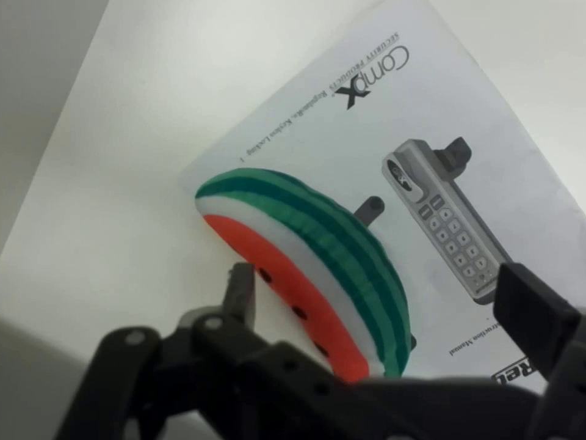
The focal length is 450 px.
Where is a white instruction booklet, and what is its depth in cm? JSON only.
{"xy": [389, 126], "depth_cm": 22.3}
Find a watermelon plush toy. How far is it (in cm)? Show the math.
Location: (316, 254)
Edges: (281, 297), (365, 225)
Span in the image = sqrt((365 - 281)^2 + (297 - 225)^2) = 111 px
Real span: about 5.0 cm
Depth = focal length * real span / span in the image = 450 * 5.0 / 111 = 20.3 cm
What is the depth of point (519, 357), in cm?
24.3
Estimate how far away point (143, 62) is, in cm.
22.6
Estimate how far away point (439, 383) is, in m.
0.097
